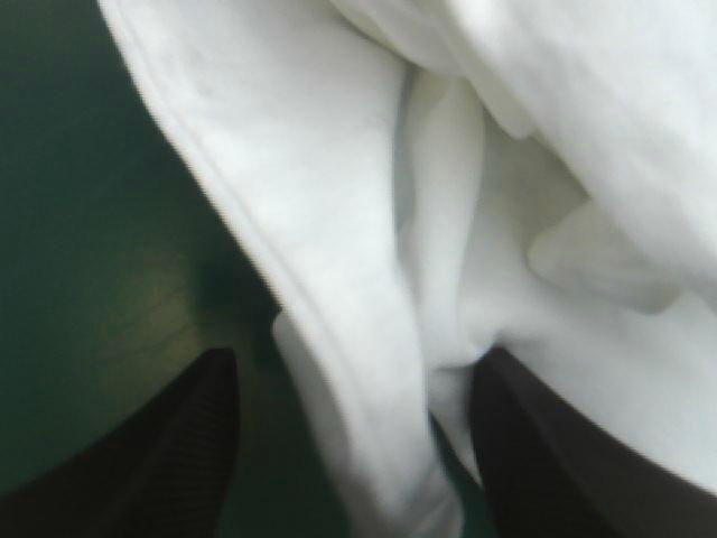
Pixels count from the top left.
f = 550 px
range to pixel (411, 326):
12.1 centimetres
depth at pixel (519, 275):
12.7 centimetres
depth at pixel (122, 90):
12.9 centimetres
viewer distance to pixel (64, 290):
13.8 centimetres
pixel (227, 429) distance from lens:
11.0 centimetres
